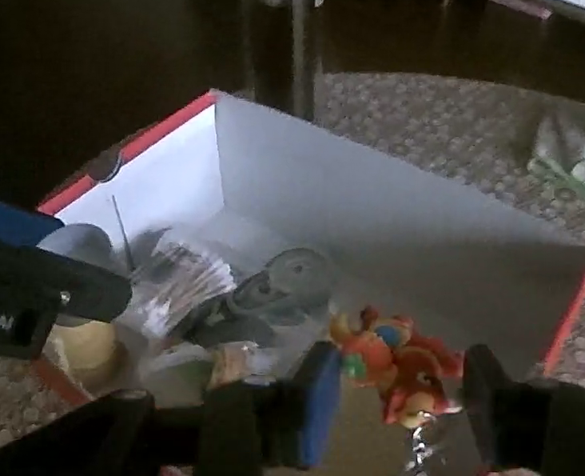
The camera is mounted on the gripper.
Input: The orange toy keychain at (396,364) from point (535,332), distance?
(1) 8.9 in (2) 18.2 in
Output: 1
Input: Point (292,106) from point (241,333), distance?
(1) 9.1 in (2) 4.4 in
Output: 1
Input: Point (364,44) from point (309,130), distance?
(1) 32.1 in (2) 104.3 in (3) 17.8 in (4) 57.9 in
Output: 4
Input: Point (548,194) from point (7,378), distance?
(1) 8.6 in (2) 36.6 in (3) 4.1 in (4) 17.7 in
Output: 4
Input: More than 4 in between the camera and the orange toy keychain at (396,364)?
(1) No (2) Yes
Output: 2
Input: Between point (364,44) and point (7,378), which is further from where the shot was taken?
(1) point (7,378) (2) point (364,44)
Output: 2
